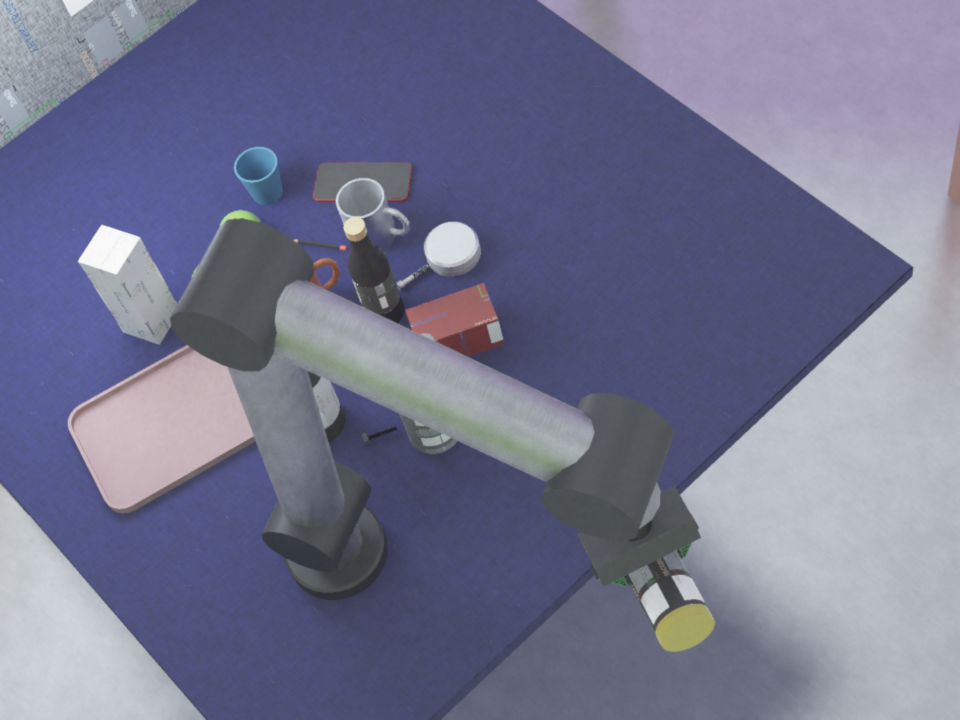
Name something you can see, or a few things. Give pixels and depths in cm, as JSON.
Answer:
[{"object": "cup", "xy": [260, 174], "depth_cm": 267.9}]

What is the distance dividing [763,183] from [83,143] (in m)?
1.14

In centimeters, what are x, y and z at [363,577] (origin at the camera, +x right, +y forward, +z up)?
(-16.1, 227.6, -30.1)

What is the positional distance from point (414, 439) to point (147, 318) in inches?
18.51

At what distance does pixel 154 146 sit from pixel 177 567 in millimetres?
782

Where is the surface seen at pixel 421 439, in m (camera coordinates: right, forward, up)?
(-0.084, 2.354, -0.114)

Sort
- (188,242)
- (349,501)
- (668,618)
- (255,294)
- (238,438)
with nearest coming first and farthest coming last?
1. (255,294)
2. (668,618)
3. (349,501)
4. (238,438)
5. (188,242)

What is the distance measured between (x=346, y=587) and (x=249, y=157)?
76.3 cm

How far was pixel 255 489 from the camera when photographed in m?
2.41

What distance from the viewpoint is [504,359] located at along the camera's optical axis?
2.46 metres

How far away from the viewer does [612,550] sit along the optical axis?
1849 millimetres

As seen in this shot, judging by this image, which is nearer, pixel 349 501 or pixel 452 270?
pixel 349 501

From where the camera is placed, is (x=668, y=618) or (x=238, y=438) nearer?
(x=668, y=618)

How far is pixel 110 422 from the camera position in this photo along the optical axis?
98.46 inches

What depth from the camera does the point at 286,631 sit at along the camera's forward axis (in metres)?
2.29

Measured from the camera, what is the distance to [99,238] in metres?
2.43

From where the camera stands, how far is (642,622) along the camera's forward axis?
317.7cm

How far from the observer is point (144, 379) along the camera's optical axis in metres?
2.53
